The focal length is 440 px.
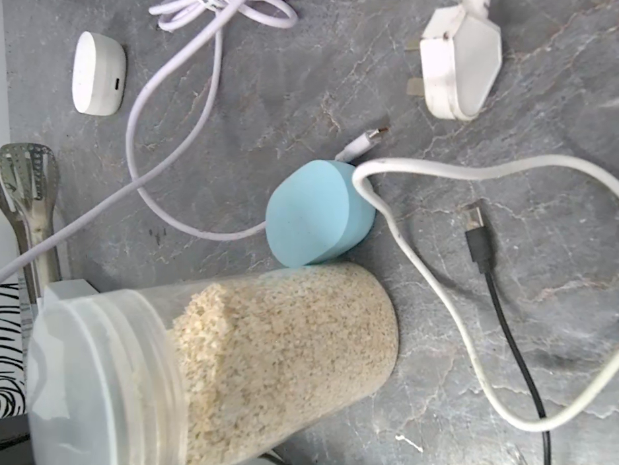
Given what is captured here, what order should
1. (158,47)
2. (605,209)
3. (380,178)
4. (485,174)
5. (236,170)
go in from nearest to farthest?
(605,209) → (485,174) → (380,178) → (236,170) → (158,47)

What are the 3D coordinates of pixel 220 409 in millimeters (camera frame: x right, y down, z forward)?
(-27, 55, 163)

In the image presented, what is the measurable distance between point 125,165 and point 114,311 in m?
0.328

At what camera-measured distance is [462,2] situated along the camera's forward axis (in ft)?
0.552

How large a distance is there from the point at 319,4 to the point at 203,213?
0.537 feet

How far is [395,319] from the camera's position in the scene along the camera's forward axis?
21.9cm

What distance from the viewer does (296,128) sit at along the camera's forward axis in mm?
285

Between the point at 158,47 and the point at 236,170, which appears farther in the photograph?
the point at 158,47

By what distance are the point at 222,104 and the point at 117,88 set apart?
169 mm

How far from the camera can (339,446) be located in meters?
0.242

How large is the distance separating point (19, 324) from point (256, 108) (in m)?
0.537

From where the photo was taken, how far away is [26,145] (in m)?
0.582

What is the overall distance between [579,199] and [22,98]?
0.748 m

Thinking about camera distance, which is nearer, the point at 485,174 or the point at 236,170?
the point at 485,174

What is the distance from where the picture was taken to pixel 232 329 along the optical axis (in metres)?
0.170

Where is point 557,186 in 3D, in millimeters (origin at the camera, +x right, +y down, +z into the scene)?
(101, -18, 163)

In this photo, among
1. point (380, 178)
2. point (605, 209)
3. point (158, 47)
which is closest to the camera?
point (605, 209)

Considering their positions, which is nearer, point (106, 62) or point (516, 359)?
point (516, 359)

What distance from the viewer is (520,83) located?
0.177m

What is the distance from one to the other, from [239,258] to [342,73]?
13.5 centimetres

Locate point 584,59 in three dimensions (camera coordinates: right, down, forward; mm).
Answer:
(110, -65, 157)

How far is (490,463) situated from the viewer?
0.179 meters

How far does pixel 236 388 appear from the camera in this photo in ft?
0.544
